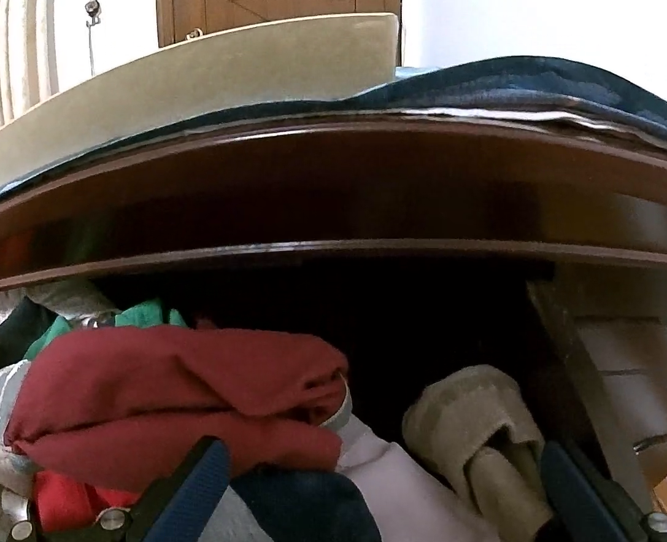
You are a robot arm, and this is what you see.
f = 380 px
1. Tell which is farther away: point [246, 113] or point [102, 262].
point [102, 262]
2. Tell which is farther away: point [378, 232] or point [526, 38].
point [526, 38]
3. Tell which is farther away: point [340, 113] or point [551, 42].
point [551, 42]
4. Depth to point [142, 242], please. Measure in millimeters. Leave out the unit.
115
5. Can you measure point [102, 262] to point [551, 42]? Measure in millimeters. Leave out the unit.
955
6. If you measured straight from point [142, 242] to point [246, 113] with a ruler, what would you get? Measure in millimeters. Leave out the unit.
54
